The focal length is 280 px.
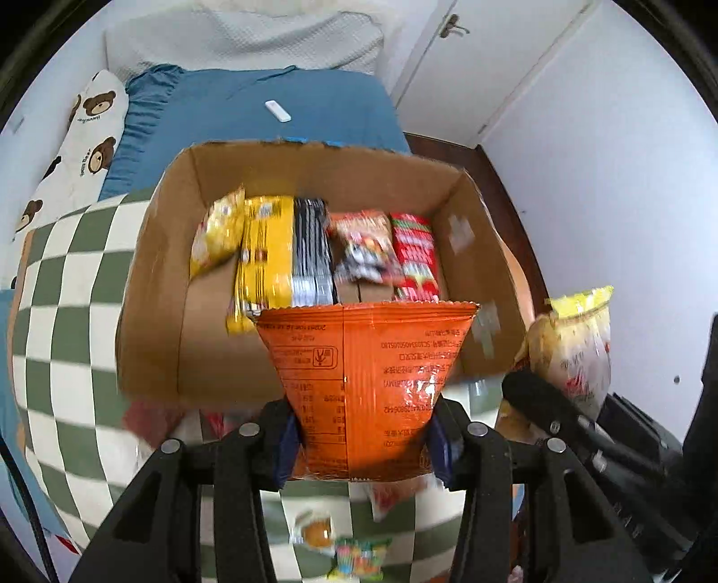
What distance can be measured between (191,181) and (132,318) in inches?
6.48

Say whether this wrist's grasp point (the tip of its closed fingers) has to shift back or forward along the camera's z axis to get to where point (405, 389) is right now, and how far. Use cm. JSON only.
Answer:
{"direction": "back", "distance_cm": 4.8}

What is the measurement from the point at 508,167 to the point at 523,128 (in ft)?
1.153

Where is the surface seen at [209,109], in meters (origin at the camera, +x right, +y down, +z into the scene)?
(-0.605, -0.760, 0.752)

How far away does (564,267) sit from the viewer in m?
1.407

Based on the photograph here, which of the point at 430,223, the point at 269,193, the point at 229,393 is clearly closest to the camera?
the point at 229,393

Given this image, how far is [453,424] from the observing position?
3.05 inches

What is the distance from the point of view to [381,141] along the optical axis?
0.906 metres

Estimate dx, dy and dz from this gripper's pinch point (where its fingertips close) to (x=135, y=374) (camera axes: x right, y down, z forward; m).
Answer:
(-0.166, 0.018, 0.014)

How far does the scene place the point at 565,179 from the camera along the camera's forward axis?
1247mm

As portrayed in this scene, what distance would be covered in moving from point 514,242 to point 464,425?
1927 mm

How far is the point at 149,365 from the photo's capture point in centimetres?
16.6

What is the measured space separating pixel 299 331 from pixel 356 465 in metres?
0.051

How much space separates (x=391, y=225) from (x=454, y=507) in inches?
14.65

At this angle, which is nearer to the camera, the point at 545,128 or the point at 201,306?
the point at 201,306

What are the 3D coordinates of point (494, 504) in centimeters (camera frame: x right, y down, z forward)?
(2.9, 4.5, 4.3)

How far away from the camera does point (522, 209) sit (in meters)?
1.661

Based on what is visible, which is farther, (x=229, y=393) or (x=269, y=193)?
(x=269, y=193)

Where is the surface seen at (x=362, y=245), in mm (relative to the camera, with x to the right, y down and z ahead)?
(-1, -61, 294)

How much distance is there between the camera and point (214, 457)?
0.207ft

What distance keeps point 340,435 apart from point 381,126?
3.756ft

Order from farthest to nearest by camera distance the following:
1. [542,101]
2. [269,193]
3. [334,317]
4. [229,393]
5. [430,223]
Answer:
[542,101]
[430,223]
[269,193]
[229,393]
[334,317]

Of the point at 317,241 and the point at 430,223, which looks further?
the point at 430,223

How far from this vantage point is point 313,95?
0.909 metres

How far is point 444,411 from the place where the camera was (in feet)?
0.277

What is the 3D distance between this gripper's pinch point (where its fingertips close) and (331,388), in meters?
0.050

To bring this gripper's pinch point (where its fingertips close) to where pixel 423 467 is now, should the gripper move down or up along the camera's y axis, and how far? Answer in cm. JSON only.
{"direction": "down", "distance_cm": 2.5}
